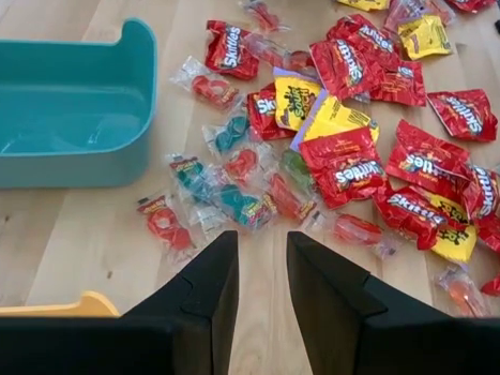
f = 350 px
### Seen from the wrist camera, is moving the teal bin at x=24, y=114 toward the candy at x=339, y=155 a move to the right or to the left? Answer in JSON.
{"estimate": "right"}

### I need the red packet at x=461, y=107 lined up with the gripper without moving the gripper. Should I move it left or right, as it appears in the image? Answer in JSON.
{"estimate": "left"}

